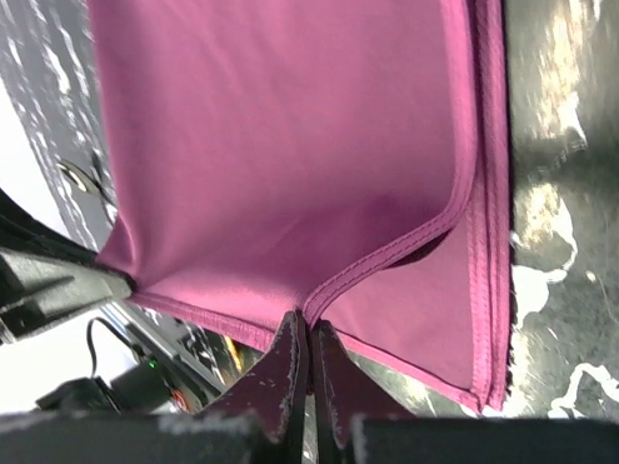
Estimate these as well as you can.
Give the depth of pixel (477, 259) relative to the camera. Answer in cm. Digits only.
18.0
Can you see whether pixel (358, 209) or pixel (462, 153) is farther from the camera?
pixel (358, 209)
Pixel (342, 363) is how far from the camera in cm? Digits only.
10.0
